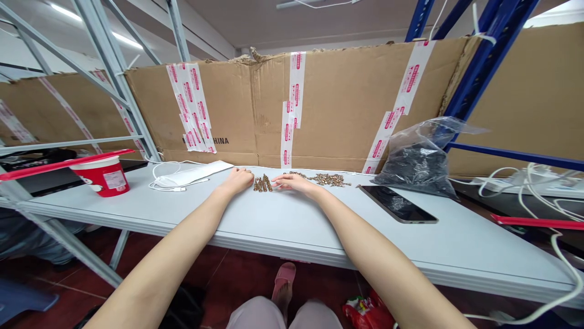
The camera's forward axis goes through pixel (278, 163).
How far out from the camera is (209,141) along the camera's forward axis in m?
0.614

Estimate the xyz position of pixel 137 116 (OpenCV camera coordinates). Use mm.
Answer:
(-588, -262, 596)

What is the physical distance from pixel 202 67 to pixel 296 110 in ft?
1.208

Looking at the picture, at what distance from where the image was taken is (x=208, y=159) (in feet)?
2.193

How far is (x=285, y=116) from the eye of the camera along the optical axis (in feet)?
1.667

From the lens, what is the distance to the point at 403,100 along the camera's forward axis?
1.396 ft

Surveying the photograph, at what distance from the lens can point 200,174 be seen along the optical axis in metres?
0.520

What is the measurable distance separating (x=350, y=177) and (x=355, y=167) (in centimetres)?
8.2

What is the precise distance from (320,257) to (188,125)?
0.706m

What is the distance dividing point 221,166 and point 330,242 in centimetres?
51.1

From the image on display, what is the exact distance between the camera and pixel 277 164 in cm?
60.8

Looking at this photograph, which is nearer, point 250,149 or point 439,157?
point 439,157

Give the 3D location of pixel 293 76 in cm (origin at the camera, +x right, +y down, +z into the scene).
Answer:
(4.7, -36.1, 44.3)

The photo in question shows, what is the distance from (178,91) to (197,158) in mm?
356

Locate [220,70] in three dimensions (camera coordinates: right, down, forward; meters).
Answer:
(-0.190, -0.412, 0.474)

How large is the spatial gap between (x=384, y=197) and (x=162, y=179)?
0.749 m

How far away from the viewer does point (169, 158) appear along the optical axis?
0.713 meters

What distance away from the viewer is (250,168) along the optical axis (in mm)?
610

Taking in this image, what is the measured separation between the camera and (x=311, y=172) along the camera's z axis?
537 mm
